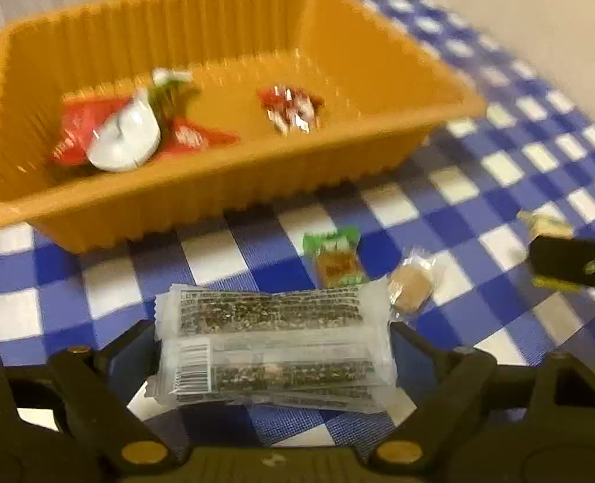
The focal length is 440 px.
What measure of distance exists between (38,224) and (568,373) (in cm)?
20.2

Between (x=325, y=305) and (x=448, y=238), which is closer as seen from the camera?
(x=325, y=305)

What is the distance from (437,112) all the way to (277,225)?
10.7cm

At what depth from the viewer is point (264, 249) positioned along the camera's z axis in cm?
22.7

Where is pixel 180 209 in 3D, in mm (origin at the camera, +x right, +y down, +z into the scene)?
(-58, -16, 209)

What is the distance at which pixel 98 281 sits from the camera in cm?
20.3

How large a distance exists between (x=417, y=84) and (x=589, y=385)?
22.9cm

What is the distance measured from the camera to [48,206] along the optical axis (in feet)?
0.480

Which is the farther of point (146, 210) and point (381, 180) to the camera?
point (381, 180)

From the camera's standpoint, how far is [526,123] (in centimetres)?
34.6

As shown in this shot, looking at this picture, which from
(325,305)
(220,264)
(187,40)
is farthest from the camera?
(187,40)

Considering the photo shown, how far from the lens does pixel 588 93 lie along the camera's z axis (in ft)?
1.203

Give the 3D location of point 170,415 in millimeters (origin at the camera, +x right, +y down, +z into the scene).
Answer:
(-52, 74, 168)

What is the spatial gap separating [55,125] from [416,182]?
253mm

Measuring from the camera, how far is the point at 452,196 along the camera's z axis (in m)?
0.272

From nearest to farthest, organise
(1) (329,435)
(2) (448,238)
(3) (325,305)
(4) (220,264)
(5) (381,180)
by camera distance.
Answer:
(3) (325,305) → (1) (329,435) → (4) (220,264) → (2) (448,238) → (5) (381,180)

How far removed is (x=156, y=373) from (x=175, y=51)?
0.882ft

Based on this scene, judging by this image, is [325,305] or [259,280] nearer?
[325,305]

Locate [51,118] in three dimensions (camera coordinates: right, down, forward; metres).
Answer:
(-0.175, -0.087, 0.267)

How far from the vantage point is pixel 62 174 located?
0.766 feet

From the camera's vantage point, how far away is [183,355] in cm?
13.3

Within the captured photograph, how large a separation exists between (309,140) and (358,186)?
0.278ft

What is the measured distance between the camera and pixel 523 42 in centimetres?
41.5
